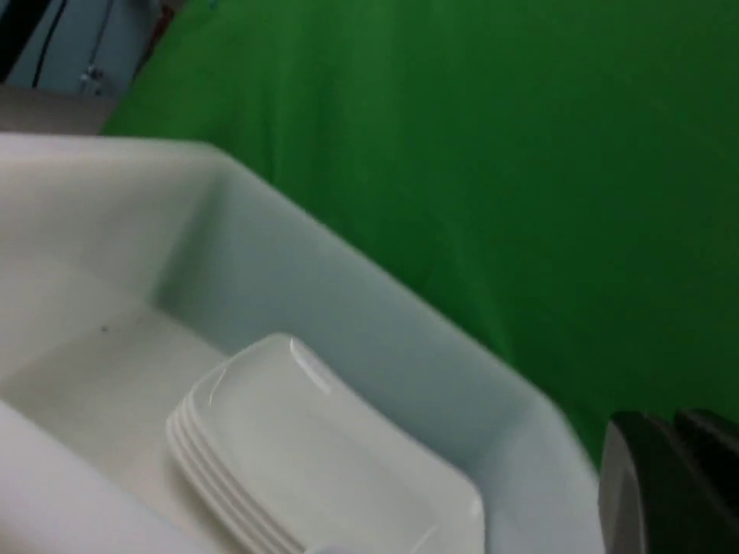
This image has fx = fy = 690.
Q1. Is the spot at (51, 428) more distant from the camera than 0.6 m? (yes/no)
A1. No

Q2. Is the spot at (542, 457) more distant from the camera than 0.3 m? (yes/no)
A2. Yes

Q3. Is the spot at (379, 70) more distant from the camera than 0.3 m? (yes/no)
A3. Yes

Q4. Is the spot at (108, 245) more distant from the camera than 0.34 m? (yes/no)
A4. Yes

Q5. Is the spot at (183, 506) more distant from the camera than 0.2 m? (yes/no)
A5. Yes

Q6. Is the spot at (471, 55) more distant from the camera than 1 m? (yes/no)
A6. No

